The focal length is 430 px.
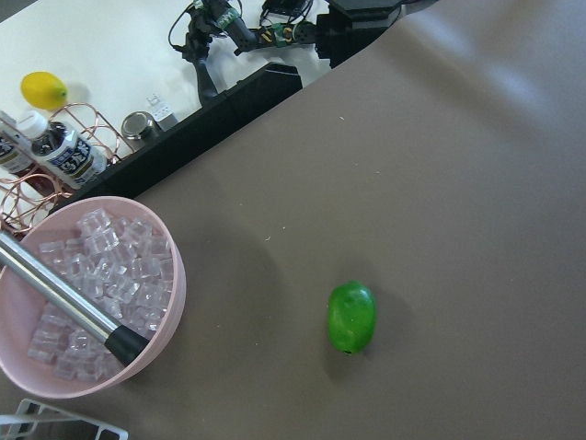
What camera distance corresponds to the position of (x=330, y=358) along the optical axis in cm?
44.4

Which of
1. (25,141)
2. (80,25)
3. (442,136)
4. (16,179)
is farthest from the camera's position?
(80,25)

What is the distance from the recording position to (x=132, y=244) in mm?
469

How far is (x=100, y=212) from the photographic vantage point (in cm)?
47.5

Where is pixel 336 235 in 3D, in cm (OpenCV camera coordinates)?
(5.0, 1.8, 49.7)

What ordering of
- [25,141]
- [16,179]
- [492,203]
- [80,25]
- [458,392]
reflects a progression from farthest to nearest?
[80,25] → [16,179] → [25,141] → [492,203] → [458,392]

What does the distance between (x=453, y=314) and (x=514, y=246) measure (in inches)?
3.93

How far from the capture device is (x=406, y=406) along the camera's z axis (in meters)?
0.41

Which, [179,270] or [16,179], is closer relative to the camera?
[179,270]

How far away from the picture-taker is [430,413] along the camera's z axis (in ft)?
1.34

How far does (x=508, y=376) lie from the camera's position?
1.340ft

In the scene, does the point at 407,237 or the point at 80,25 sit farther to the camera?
the point at 80,25

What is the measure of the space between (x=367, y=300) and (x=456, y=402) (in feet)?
0.42

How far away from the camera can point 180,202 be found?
0.55m

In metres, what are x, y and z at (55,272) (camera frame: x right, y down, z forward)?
(-0.241, 0.053, 0.433)

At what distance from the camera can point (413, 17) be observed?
1.966 feet

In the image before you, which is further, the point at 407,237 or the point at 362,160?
the point at 362,160

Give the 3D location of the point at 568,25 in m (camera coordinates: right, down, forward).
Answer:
(0.356, -0.252, 0.551)

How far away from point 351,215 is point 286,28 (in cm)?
38.6

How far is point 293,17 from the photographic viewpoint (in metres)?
0.72

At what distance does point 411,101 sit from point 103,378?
1.561 ft

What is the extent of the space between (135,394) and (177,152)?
0.29 m

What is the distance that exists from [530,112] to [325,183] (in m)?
0.26
